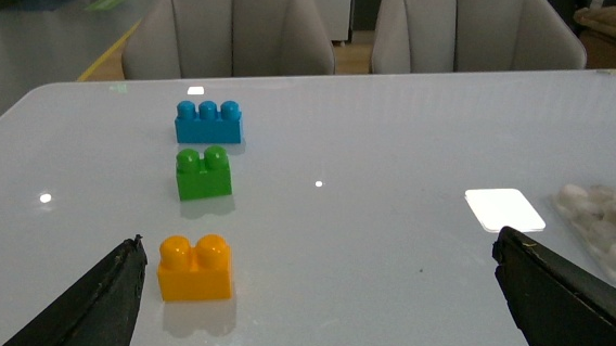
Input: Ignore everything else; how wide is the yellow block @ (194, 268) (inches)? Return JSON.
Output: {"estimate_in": 2.5}
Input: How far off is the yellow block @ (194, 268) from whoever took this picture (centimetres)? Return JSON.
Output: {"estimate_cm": 37.7}
